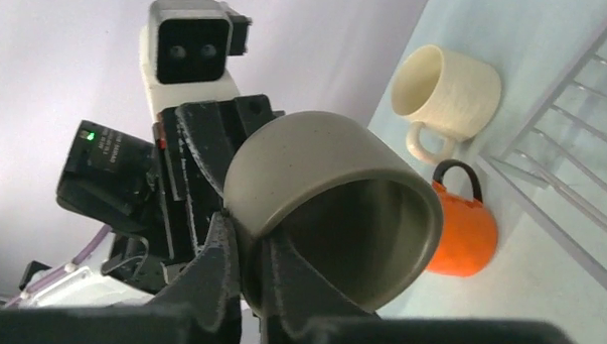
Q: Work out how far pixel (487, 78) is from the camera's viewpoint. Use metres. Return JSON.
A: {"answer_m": 0.51}
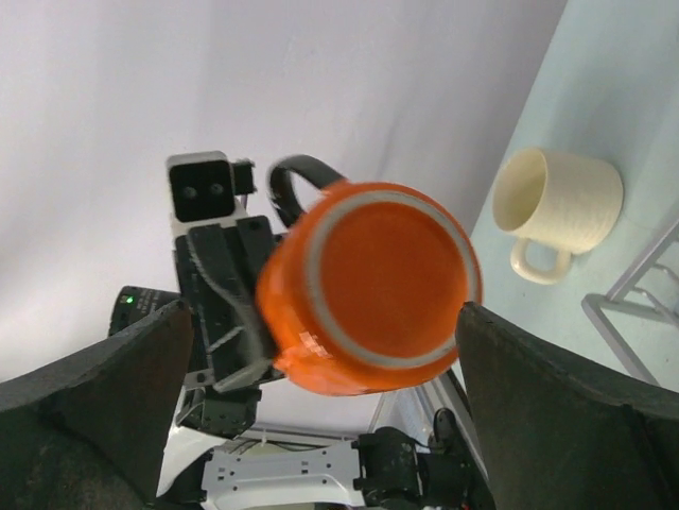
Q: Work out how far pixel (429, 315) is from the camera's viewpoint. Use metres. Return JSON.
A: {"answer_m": 0.18}
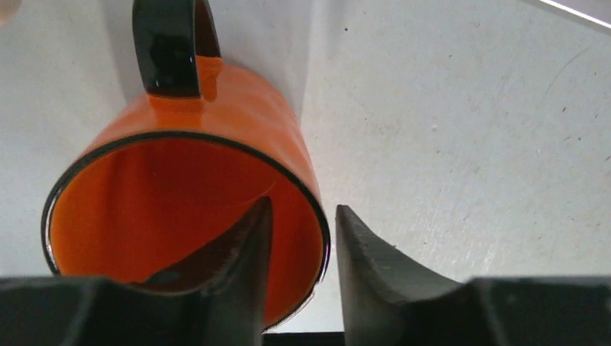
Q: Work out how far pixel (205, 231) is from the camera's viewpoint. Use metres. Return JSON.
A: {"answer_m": 0.18}
